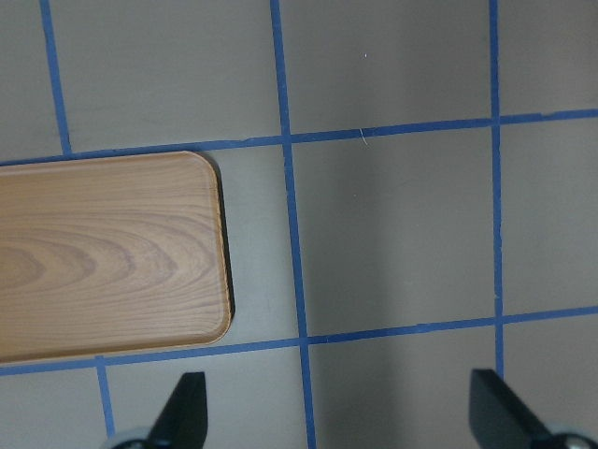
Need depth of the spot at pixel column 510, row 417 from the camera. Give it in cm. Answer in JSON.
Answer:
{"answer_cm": 11.7}
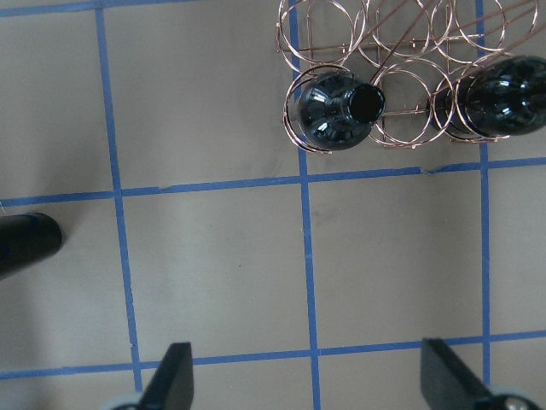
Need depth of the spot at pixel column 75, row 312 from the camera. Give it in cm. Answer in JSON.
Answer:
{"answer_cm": 54.0}
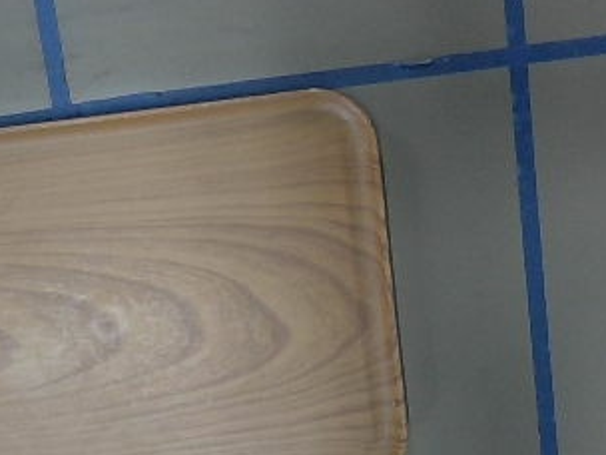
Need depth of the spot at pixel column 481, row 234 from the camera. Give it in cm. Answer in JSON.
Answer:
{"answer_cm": 51.5}
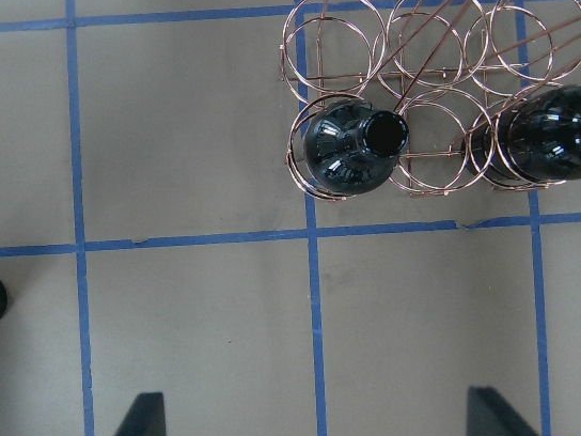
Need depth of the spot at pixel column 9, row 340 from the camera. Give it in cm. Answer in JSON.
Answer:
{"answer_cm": 51.7}
